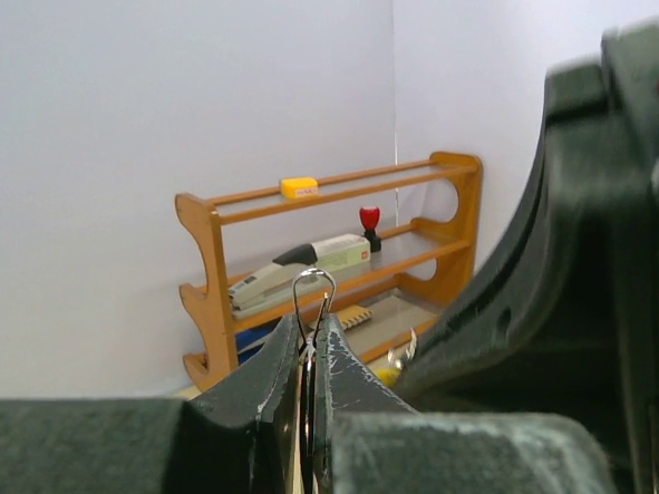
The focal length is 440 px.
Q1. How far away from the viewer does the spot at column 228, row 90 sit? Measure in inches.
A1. 25.5 in or so.

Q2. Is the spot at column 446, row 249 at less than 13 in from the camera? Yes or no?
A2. No.

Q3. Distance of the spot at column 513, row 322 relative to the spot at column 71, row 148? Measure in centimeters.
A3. Somewhere around 59.6 cm.

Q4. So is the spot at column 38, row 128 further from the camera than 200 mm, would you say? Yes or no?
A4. Yes.

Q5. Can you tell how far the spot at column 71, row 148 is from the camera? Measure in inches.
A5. The depth is 21.4 in.

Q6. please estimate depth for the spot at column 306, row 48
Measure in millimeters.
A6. I'd say 711 mm.

